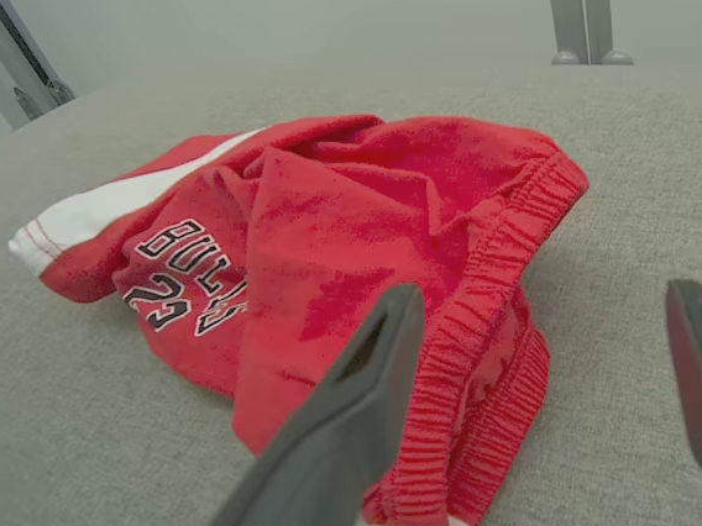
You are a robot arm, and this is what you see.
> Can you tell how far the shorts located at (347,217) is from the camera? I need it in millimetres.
Roughly 227 millimetres from the viewpoint.
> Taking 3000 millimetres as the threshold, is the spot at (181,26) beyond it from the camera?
no
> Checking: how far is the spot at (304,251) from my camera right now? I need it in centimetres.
The spot at (304,251) sits about 22.4 centimetres away.
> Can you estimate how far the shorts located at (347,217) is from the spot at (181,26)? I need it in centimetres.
Close to 96.7 centimetres.
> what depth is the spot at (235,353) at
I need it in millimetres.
Maybe 253 millimetres.
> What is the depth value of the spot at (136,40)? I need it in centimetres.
About 116.2 centimetres.
